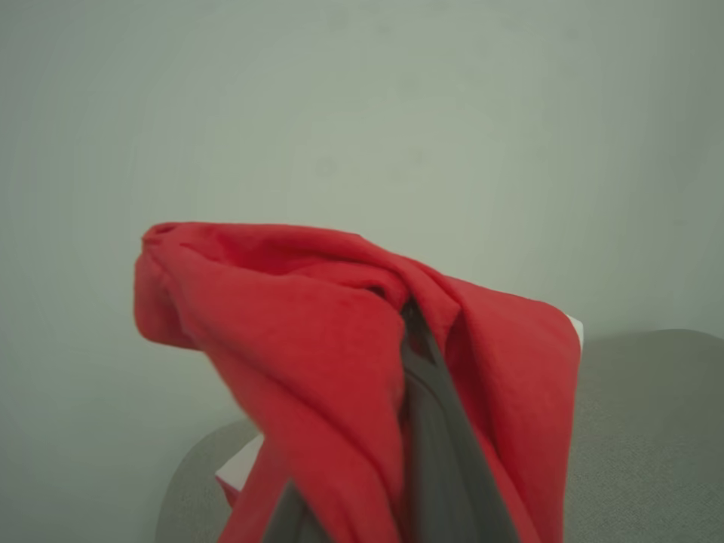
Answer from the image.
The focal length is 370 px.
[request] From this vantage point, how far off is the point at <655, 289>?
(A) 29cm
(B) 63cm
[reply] (B) 63cm
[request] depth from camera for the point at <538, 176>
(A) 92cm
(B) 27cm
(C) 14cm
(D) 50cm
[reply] (D) 50cm
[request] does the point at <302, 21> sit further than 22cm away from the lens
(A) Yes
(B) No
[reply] (A) Yes
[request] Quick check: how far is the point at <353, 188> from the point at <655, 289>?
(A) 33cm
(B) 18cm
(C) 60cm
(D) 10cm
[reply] (C) 60cm
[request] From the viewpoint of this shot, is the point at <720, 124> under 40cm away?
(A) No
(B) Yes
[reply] (A) No
